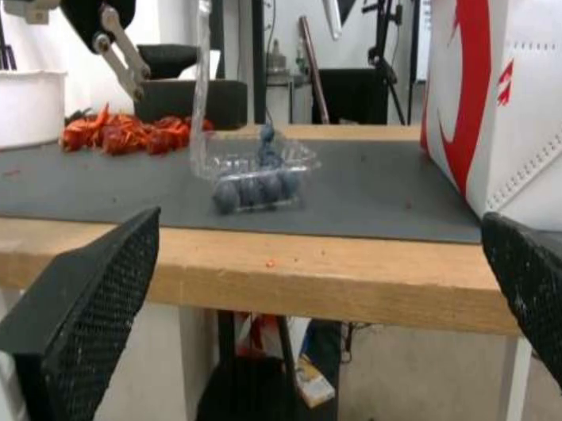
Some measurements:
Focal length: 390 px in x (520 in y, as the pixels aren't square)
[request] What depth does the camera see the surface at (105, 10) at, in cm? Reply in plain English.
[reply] Measured from the camera, the surface at (105, 10) is 23.7 cm away.
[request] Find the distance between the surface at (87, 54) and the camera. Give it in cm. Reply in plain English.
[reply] From where the picture was taken, the surface at (87, 54) is about 91.7 cm away.
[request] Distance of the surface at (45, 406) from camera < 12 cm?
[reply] yes
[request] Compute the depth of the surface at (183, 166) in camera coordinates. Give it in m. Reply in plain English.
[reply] Measured from the camera, the surface at (183, 166) is 0.490 m away.
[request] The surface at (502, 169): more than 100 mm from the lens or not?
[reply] yes
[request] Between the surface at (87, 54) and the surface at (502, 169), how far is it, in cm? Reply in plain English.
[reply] The segment joining the surface at (502, 169) and the surface at (87, 54) has a length of 93.5 cm.
